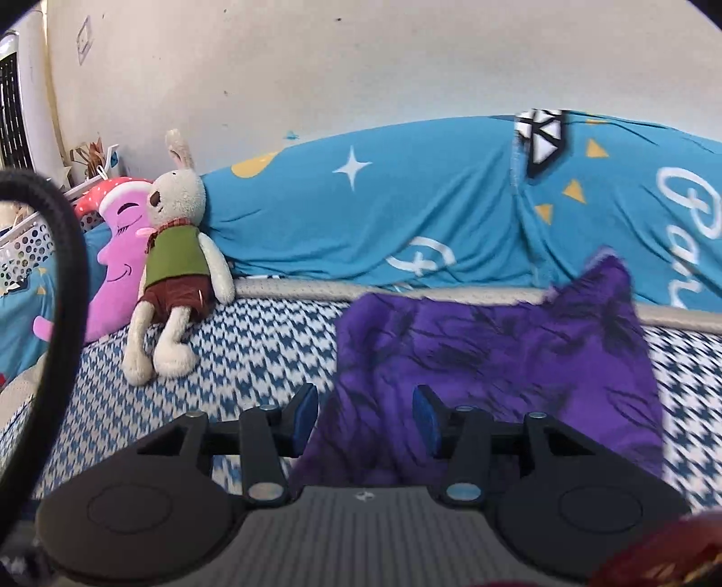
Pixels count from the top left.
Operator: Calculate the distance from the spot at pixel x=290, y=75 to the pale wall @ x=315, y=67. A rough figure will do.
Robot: 5 centimeters
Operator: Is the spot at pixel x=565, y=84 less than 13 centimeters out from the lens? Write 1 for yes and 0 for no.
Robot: 0
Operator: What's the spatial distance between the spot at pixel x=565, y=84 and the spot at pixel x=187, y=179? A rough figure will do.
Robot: 53 centimeters
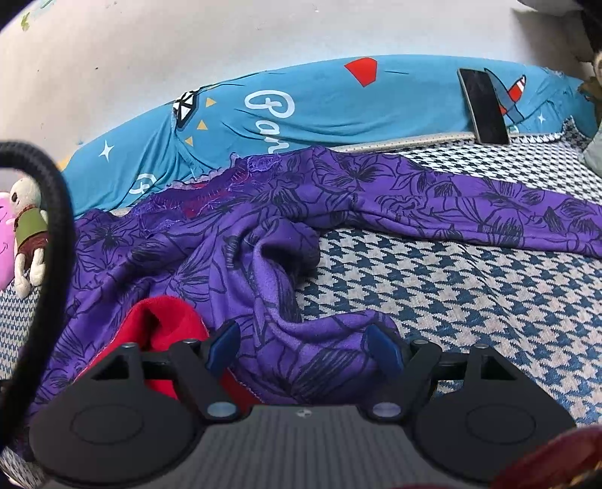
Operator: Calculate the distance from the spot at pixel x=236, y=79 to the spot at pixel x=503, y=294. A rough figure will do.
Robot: 52 centimeters
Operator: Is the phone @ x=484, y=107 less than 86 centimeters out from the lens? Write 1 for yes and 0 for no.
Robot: 1
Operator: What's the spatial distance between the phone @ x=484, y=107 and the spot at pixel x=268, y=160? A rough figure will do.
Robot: 41 centimeters
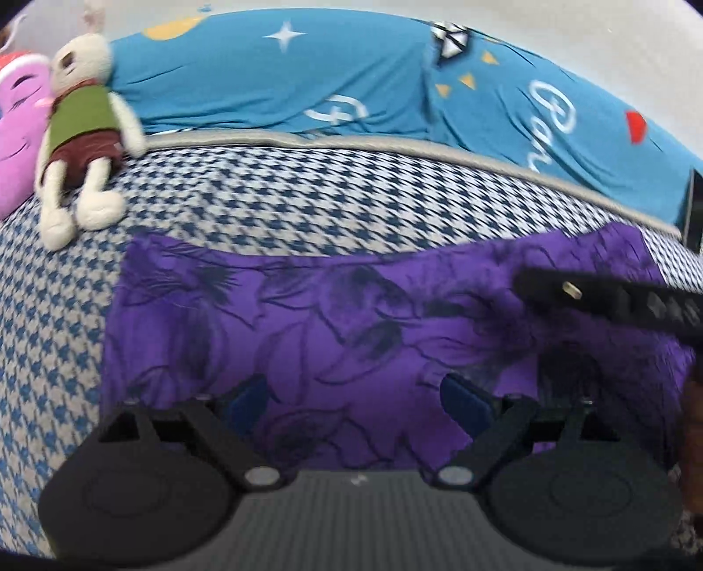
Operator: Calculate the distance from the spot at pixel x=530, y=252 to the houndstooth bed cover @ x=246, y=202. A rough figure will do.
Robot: 24 centimeters
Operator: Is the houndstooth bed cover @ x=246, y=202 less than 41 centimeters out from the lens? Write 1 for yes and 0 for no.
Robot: 1
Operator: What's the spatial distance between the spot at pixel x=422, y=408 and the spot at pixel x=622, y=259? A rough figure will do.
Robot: 23 centimeters
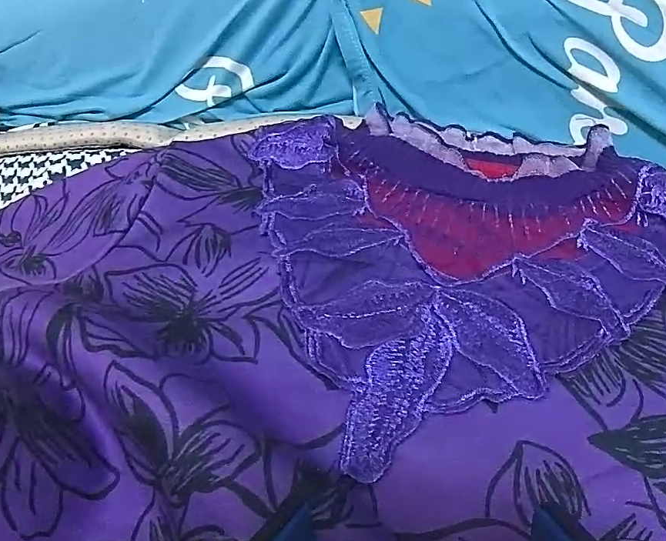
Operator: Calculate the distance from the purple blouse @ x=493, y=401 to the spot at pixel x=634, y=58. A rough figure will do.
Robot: 25 centimeters
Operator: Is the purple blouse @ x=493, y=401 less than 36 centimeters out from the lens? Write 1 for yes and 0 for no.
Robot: 1
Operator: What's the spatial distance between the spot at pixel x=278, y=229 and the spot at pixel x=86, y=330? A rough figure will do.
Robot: 11 centimeters
